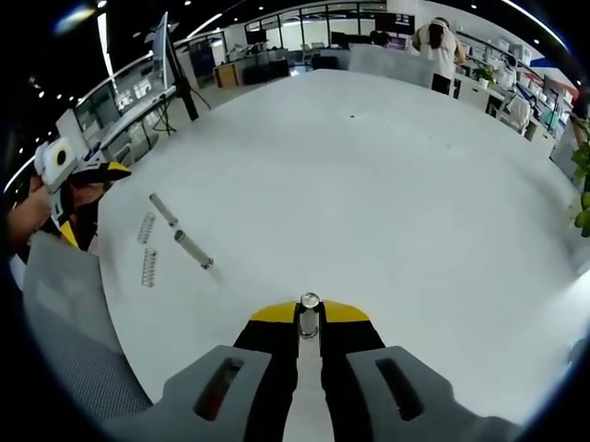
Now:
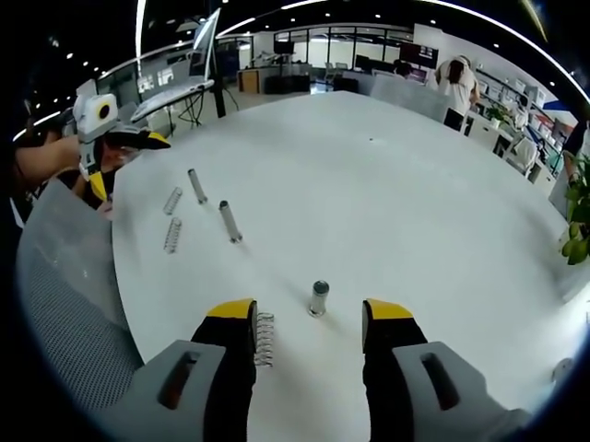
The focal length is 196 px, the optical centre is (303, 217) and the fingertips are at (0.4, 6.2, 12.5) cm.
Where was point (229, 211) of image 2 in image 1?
[189, 240]
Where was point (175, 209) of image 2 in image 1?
[150, 236]
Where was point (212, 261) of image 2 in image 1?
[188, 291]
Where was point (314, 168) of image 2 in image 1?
[291, 162]
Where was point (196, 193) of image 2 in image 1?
[165, 217]
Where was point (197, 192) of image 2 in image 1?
[166, 216]
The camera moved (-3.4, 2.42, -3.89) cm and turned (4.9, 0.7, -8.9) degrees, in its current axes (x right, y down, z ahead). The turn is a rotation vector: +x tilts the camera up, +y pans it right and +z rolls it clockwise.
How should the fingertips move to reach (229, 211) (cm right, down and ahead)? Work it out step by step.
Match in image 1: (189, 240)
Lens distortion: too large to triangulate
Depth by eye ~ 19.5 cm
Right of the camera ~ -7.8 cm
Down from the camera ~ -0.6 cm
Offset = (right, down, depth) - fingertips = (-7.8, -0.6, 19.5) - (0.4, 6.2, 12.5) = (-8.2, -6.8, 7.0) cm
If I closed now, would that point be between the fingertips? no
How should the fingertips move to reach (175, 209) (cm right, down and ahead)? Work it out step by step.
Match in image 1: (150, 236)
Lens distortion: too large to triangulate
Depth by eye ~ 26.7 cm
Right of the camera ~ -20.7 cm
Down from the camera ~ -1.3 cm
Offset = (right, down, depth) - fingertips = (-20.7, -1.3, 26.7) - (0.4, 6.2, 12.5) = (-21.1, -7.5, 14.2) cm
If I closed now, would that point be between the fingertips? no
